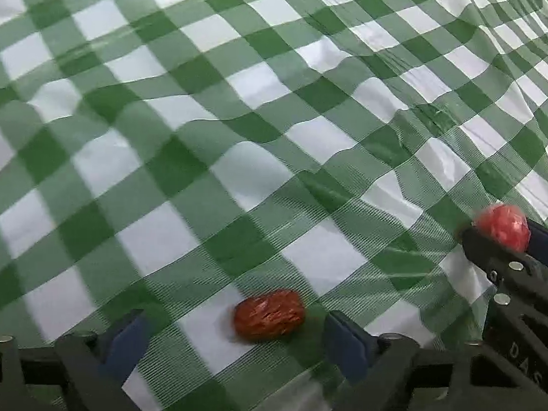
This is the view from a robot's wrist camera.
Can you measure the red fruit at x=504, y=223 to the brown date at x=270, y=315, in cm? It's about 13.0cm.
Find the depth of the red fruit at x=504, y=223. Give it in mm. The red fruit at x=504, y=223 sits about 155mm away.
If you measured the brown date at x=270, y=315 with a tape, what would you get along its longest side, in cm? Maybe 3.1cm.
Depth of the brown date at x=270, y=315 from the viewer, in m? Depth: 0.153m.
